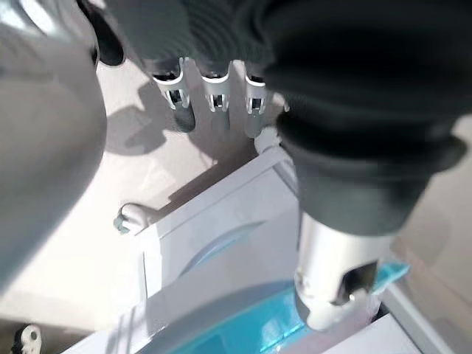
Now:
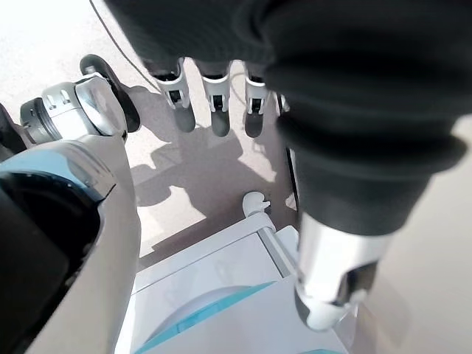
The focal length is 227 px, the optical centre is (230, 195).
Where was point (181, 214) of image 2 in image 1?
[191, 161]
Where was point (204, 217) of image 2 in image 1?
[215, 162]
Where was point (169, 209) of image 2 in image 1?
[177, 157]
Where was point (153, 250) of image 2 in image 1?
[169, 200]
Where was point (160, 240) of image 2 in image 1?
[175, 190]
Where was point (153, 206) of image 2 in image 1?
[160, 156]
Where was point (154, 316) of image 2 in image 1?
[179, 257]
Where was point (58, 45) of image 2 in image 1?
out of view
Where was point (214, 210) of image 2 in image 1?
[225, 153]
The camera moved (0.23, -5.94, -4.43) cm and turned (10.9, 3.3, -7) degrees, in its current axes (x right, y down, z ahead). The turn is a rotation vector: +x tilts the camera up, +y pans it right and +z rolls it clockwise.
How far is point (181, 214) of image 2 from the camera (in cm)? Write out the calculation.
Match in image 1: (191, 161)
Lens distortion: small
Corrected for the turn = (191, 161) rotated by (-10.9, -3.3, 7) degrees = (180, 199)
Shift in y = 199 − 214 = -15 px
Pixels from centre = 199 − 195 = 4 px
Depth = (focal length × move down − pixels from centre × move ahead) / shift = (227 × (-5.94) − 4 × (-4.43)) / (-15) = (-1348.38 − (-17.72)) / (-15) = -1330.66 / (-15) = 88.7 cm
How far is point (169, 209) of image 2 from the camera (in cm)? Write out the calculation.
Match in image 1: (177, 157)
Lens distortion: small
Corrected for the turn = (177, 157) rotated by (-10.9, -3.3, 7) degrees = (166, 193)
Shift in y = 193 − 209 = -16 px
Pixels from centre = 193 − 195 = -2 px
Depth = (focal length × move down − pixels from centre × move ahead) / shift = (227 × (-5.94) − (-2) × (-4.43)) / (-16) = (-1348.38 − 8.86) / (-16) = -1357.24 / (-16) = 84.8 cm
